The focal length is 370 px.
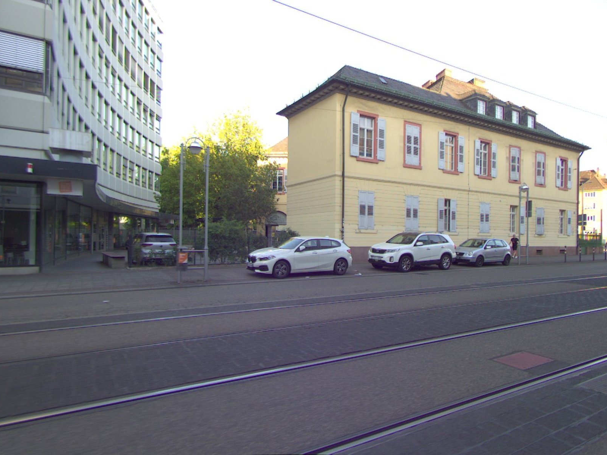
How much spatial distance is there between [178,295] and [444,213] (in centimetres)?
1968

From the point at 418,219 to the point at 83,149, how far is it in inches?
700

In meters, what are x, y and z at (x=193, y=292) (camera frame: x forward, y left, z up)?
(9.71, 2.87, -1.63)

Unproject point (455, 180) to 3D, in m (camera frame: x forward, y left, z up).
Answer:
(24.64, -9.95, 2.97)

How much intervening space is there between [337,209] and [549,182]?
2138 centimetres

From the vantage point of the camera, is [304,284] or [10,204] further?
[10,204]

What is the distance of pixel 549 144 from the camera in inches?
1211

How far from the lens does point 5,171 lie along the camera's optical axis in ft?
38.0

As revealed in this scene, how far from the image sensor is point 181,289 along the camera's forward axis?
10.2 meters

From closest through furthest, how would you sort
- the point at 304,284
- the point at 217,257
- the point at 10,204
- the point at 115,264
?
the point at 304,284, the point at 115,264, the point at 217,257, the point at 10,204

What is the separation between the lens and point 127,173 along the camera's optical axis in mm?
34622

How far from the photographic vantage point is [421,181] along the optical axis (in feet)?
75.0

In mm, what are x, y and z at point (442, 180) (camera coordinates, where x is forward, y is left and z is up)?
(23957, -8829, 2884)

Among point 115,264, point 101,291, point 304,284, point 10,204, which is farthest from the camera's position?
point 10,204

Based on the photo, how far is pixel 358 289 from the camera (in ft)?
34.3

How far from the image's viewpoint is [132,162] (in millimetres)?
36304

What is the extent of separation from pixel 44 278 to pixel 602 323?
13972mm

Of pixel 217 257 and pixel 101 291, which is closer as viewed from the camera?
pixel 101 291

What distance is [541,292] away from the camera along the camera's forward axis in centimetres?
935

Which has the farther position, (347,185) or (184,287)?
(347,185)

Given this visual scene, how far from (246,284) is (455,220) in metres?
17.9

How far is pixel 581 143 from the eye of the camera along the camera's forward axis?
32518mm

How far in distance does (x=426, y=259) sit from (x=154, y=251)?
1211cm
